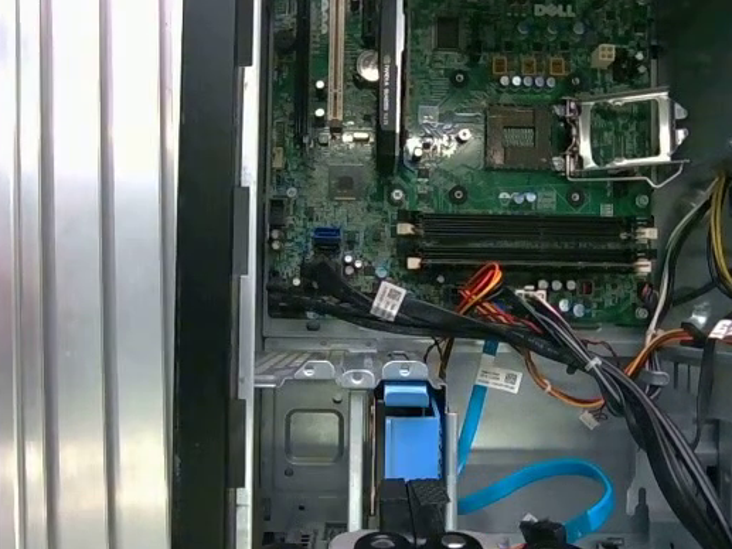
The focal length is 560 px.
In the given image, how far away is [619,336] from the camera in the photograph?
36.0 centimetres

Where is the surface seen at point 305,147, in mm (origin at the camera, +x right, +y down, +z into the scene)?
(-38, -80, 358)

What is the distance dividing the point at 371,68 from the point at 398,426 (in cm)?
23.3

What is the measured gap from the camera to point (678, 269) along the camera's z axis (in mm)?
365

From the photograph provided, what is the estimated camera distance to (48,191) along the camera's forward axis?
0.373 metres

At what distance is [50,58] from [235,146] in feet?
0.849

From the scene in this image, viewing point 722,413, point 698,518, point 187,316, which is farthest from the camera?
point 722,413

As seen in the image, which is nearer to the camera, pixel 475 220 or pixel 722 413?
pixel 722 413

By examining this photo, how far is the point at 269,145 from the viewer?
0.359 meters

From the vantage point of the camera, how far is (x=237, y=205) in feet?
0.664

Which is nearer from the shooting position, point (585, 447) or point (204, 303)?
point (204, 303)

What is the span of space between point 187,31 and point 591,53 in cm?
27.0

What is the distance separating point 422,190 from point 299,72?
0.350 ft

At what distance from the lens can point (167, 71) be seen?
14.95 inches

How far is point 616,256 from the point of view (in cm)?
34.5

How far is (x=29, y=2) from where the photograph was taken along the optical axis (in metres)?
0.379

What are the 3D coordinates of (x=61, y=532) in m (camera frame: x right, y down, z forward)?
(-0.201, 0.171, 0.366)

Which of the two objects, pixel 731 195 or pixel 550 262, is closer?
pixel 550 262

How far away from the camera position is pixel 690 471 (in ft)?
0.850

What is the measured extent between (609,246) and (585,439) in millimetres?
128

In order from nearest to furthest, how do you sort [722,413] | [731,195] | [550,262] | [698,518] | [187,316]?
[187,316] < [698,518] < [722,413] < [550,262] < [731,195]

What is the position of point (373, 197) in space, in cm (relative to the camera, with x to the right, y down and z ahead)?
(0.4, -4.9, 35.7)

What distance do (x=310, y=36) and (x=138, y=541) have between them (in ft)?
1.138
